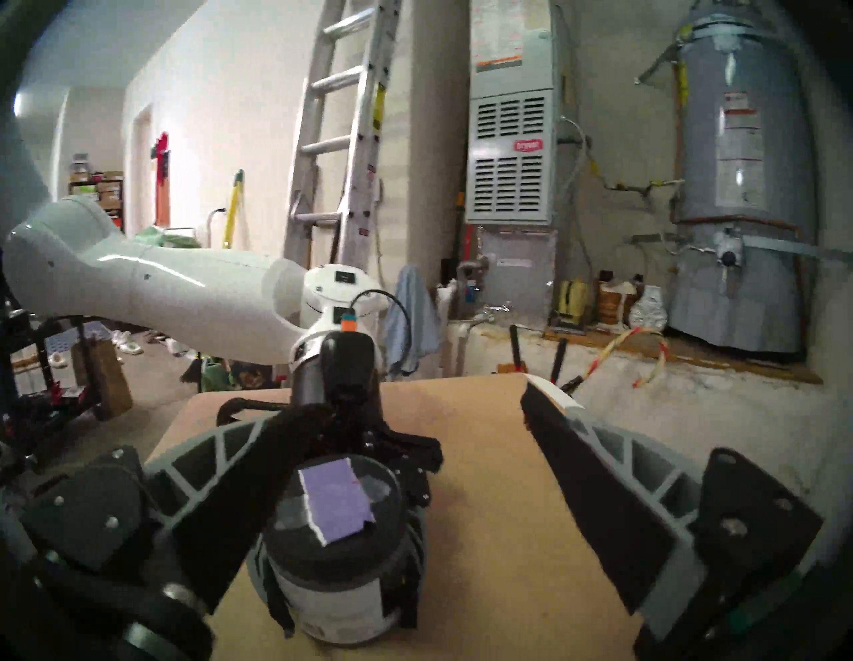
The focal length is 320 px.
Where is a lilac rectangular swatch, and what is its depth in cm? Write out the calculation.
Location: (336, 499)
Endpoints: (306, 510), (361, 487)
Apparent span = sqrt((361 - 306)^2 + (510 - 487)^2) = 60 px
Real span: about 2.6 cm
Depth = focal length * real span / apparent span = 320 * 2.6 / 60 = 13.9 cm
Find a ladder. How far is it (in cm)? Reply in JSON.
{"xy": [351, 221], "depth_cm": 121.6}
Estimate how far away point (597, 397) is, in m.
1.19
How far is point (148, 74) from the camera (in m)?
2.72
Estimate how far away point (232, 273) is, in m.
0.27
